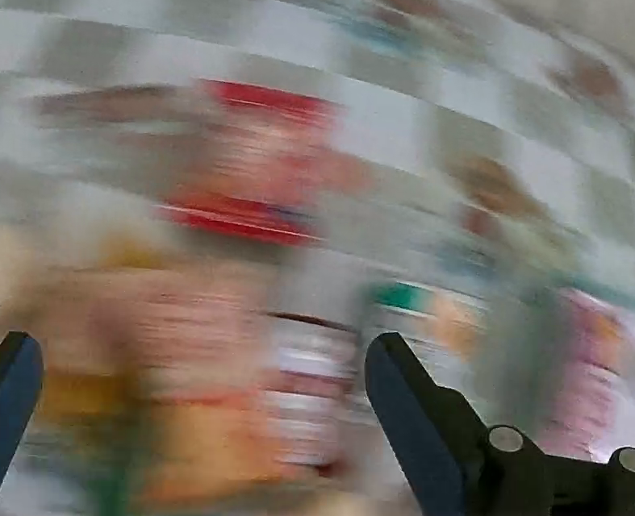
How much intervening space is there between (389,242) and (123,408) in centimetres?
16.5

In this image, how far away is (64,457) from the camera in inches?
7.88

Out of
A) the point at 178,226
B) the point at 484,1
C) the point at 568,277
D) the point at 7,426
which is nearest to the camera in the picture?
the point at 7,426

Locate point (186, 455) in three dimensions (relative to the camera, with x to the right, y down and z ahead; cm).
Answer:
(-4.2, 6.9, 15.8)

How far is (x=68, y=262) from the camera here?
0.233 m

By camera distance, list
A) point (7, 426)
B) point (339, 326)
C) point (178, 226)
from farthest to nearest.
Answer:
point (178, 226) → point (339, 326) → point (7, 426)

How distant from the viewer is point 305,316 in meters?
0.245

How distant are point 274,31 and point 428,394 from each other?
0.957ft

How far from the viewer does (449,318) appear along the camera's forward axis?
0.793ft

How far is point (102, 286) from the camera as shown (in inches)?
7.67

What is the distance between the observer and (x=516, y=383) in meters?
0.265

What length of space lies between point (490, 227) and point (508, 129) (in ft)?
0.276

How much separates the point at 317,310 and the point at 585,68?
33.5 centimetres

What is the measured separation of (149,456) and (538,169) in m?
0.299

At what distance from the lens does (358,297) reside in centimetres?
26.2

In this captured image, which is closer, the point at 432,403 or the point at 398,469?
the point at 432,403

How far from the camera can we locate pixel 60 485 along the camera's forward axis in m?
0.195

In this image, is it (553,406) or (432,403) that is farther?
(553,406)

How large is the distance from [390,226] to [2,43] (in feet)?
0.942

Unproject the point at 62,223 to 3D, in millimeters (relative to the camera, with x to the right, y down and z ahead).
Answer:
(-135, -17, 239)

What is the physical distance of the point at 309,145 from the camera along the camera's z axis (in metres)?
0.262

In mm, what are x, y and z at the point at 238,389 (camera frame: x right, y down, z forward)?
(-27, 48, 173)
